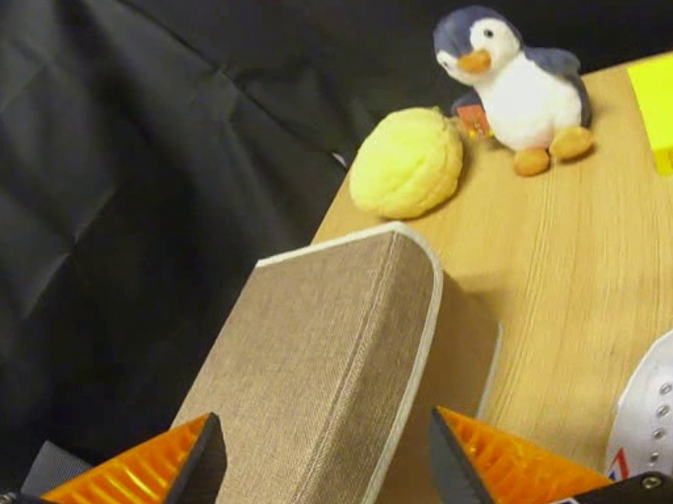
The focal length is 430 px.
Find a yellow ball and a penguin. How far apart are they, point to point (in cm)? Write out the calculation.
Yellow ball: pixel (406, 163), depth ≈ 50.6 cm
Penguin: pixel (521, 88), depth ≈ 40.8 cm
Offset in the image plane ≈ 14.3 cm
Depth offset = 50.6 − 40.8 = 9.8 cm
Straight-line distance = √(offset in the image plane² + depth offset²) = √(14.3² + 9.8²) = 17.3 cm
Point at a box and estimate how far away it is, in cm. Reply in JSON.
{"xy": [317, 377], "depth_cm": 24.9}
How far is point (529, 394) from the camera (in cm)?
29.8
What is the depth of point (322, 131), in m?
1.066
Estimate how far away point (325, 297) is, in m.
0.297
